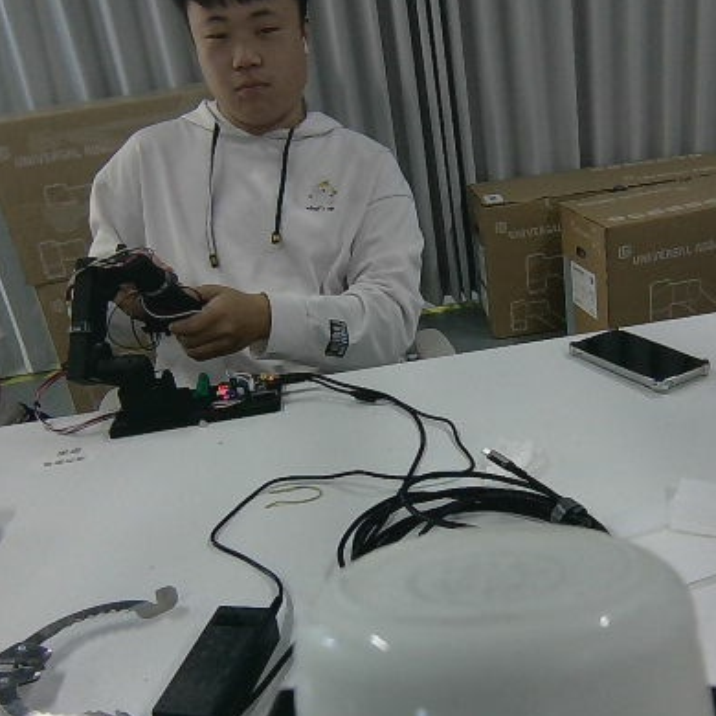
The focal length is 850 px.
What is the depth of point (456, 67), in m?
2.98
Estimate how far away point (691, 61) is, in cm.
310.8
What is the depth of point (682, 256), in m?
2.54
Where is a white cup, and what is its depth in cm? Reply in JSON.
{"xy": [503, 693], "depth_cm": 10.5}
